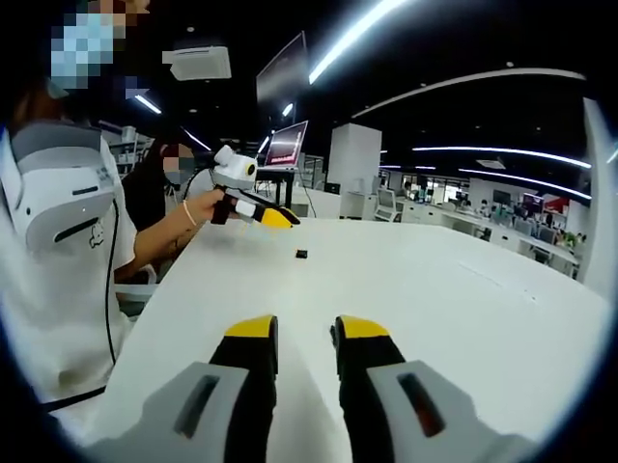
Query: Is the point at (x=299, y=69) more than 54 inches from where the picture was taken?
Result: No.
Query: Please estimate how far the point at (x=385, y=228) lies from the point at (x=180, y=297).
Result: Close to 27.0 inches.
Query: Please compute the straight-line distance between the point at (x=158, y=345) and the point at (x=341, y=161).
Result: They're about 199.3 inches apart.
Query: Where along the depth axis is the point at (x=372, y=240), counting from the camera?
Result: Around 20.7 inches.
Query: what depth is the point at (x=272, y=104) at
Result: Close to 43.4 inches.
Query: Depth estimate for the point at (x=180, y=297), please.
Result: Its depth is about 7.5 inches.
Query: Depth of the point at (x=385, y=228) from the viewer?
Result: Maybe 28.2 inches.
